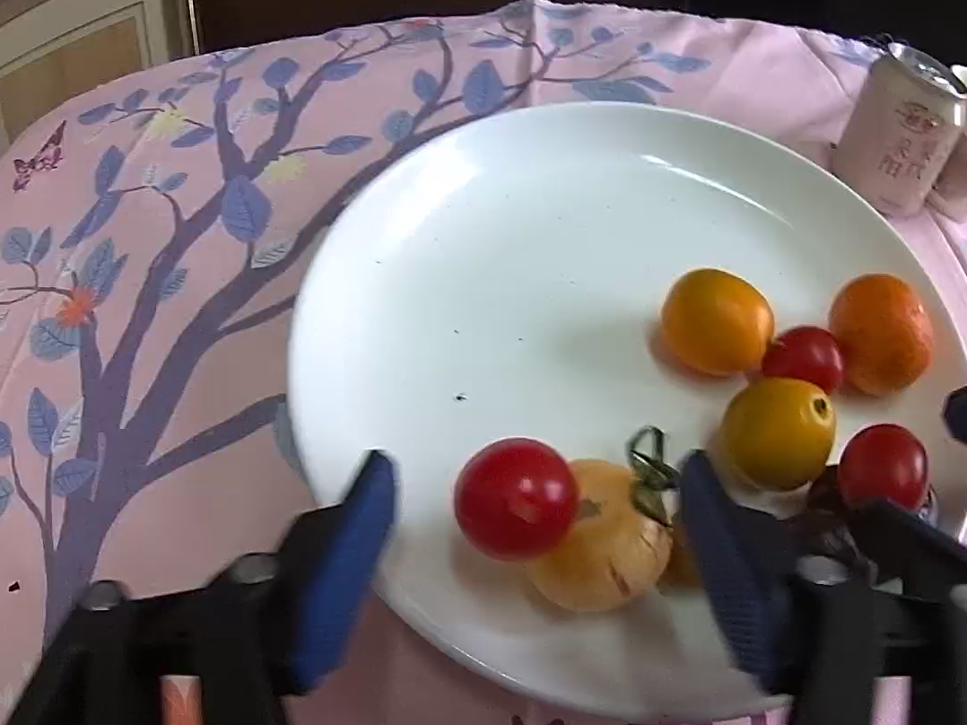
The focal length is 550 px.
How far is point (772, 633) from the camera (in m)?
0.063
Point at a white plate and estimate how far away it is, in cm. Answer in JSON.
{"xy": [509, 238], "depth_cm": 23.2}
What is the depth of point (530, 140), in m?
0.245
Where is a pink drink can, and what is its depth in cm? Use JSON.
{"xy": [909, 144], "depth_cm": 23.5}
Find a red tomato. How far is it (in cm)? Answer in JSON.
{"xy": [514, 498], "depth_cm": 11.7}
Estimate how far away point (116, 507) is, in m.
0.154
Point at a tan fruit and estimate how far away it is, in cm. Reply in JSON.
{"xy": [604, 561], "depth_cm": 12.6}
